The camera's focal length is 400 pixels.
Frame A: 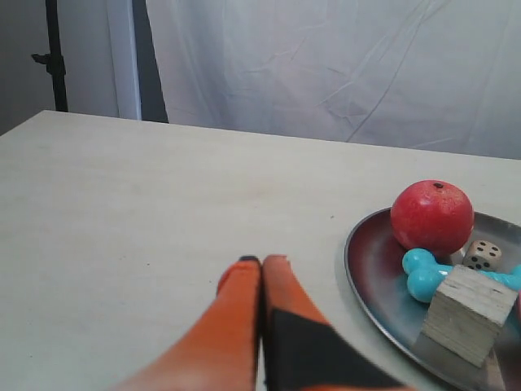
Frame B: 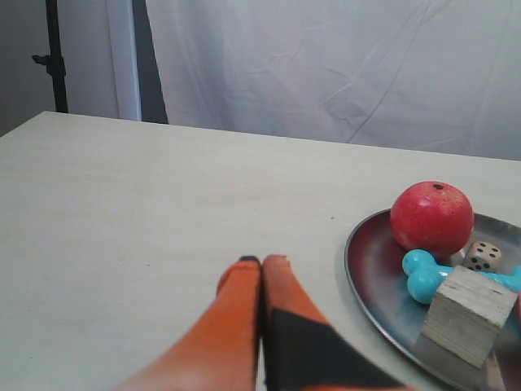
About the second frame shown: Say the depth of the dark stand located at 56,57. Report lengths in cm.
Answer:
73.6 centimeters
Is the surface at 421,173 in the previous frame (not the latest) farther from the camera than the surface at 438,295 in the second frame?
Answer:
Yes
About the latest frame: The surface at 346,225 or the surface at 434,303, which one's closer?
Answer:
The surface at 434,303
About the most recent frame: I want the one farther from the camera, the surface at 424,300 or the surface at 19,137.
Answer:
The surface at 19,137
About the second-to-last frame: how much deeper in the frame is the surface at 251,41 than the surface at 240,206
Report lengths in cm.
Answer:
26.4 centimeters
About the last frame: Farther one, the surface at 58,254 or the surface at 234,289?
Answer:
The surface at 58,254
